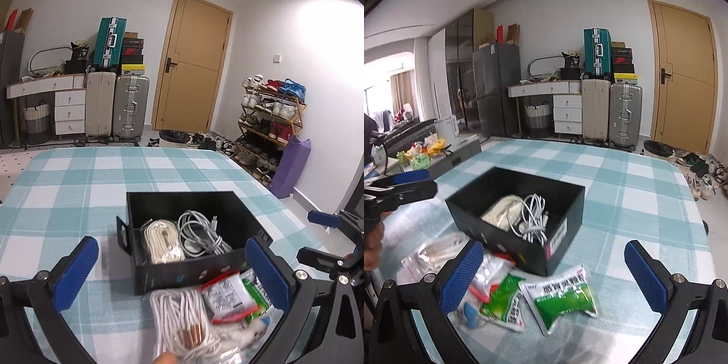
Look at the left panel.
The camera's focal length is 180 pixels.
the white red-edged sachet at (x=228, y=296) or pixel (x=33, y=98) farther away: Pixel (x=33, y=98).
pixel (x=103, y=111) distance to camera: 157.1 centimetres.
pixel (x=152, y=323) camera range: 14.7 centimetres.
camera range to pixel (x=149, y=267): 14.3 centimetres.
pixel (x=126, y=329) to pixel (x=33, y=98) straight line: 240.3 centimetres.
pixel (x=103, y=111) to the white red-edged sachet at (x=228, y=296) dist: 185.3 centimetres.
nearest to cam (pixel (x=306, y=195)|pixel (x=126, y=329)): Pixel (x=126, y=329).
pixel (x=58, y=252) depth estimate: 18.9 centimetres.
